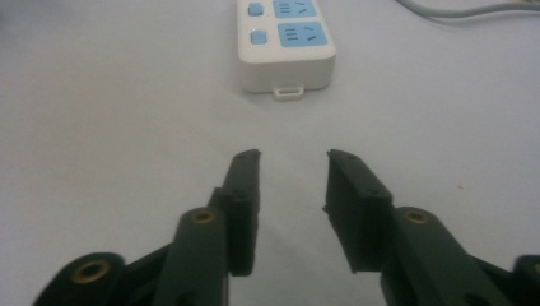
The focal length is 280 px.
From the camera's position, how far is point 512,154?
0.582ft

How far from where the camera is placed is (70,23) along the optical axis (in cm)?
28.0

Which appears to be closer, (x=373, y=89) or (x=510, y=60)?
(x=373, y=89)

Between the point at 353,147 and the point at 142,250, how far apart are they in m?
0.14

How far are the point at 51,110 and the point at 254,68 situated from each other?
0.15 meters

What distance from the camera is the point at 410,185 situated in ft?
0.54

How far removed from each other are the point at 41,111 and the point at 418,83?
0.29m

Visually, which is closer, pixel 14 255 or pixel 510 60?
pixel 14 255

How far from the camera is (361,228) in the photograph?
74 mm

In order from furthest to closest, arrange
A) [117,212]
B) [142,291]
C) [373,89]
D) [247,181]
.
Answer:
[373,89] → [117,212] → [247,181] → [142,291]

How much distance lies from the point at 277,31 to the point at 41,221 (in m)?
0.20

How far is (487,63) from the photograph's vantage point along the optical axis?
237mm

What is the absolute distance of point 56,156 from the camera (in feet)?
0.58

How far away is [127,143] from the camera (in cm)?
18.4

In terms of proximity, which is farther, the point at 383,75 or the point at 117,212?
the point at 383,75

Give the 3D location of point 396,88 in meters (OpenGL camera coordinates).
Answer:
(0.100, 0.050, -0.217)

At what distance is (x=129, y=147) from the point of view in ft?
0.60

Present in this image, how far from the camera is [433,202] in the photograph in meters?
0.16

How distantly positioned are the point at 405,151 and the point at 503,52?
16.3 centimetres

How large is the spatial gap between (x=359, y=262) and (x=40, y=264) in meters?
0.15

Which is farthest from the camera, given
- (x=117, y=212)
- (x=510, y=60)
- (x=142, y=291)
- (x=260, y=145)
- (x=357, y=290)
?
(x=510, y=60)

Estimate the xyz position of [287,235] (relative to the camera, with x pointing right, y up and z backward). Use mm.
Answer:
(9, -44, -146)

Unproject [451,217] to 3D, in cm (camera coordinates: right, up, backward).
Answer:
(10.1, -3.6, -15.2)
